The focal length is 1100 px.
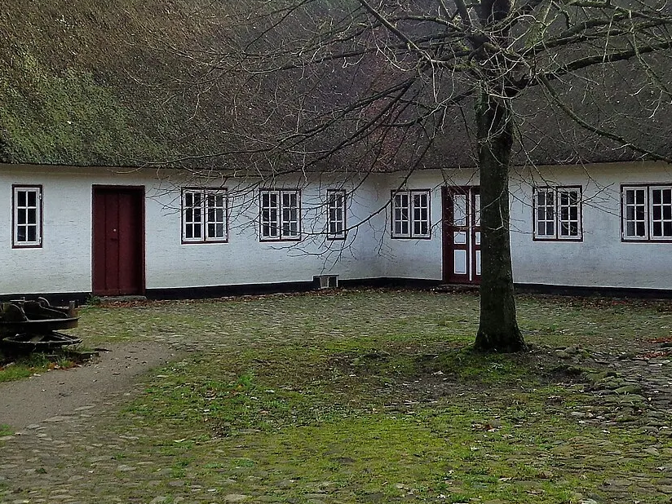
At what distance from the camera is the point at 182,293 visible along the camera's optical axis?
21.4 metres

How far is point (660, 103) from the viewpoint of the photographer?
16696 mm

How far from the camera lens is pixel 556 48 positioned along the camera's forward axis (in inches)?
471

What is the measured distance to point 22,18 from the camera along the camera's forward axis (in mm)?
20395

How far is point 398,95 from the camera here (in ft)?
37.9

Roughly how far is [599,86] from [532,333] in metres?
6.87

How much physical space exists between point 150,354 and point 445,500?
718 centimetres

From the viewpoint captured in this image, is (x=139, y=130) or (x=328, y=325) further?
(x=139, y=130)

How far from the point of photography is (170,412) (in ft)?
31.3

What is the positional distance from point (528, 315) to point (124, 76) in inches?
356

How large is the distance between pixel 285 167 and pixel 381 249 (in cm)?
728

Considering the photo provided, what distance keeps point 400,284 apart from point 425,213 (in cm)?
170

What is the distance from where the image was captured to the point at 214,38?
74.5 feet

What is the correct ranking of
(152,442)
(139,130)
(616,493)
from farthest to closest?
(139,130) > (152,442) > (616,493)

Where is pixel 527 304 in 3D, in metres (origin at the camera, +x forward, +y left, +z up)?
(19.90, -3.42, -0.92)

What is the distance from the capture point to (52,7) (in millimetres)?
21191

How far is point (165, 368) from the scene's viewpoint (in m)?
12.1

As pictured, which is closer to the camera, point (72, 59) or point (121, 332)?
point (121, 332)

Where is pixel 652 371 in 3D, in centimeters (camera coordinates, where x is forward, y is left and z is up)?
(1141, -323, -120)

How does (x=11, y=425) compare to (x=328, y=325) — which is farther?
(x=328, y=325)

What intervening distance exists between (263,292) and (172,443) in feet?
47.6

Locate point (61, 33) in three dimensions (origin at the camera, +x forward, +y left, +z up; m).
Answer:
(20.83, 5.30, 4.23)

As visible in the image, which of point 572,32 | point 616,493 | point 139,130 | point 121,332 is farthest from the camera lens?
point 139,130
